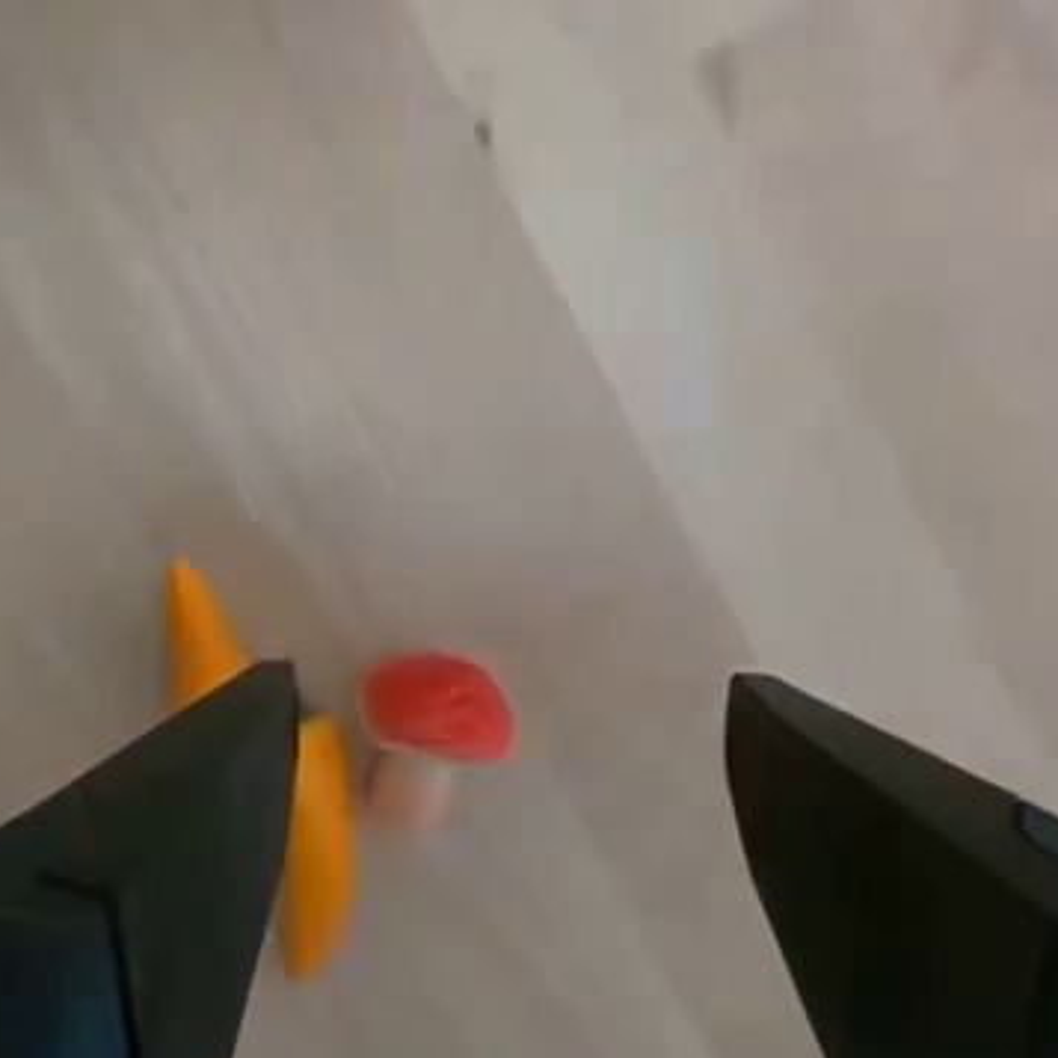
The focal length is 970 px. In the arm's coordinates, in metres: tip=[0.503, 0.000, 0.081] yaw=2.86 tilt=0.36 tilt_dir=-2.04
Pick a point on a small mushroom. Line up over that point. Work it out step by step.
Small mushroom: pixel (437, 712)
Going straight down, the gripper lands at: (458, 632)
Gap right in the image ~ -0.006 m
Gap up in the image ~ -0.012 m
Image right, in the arm's axes = (cos(yaw), sin(yaw)) = (cos(2.86), sin(2.86)) = (-0.961, 0.278)
Image up, in the arm's axes = (-sin(yaw), cos(yaw)) = (-0.278, -0.961)
Move = gap right * image right + gap up * image up = -0.006 * (-0.961, 0.278) + (-0.012) * (-0.278, -0.961) = (0.009, 0.010) m
Goal = tip + move = (0.503, 0.000) + (0.009, 0.010) = (0.512, 0.010) m
Distance to move = sqrt(0.009**2 + 0.010**2) = 0.013 m
Lined up to begin with (within 0.02 m)? 0.013 < 0.02, so yes
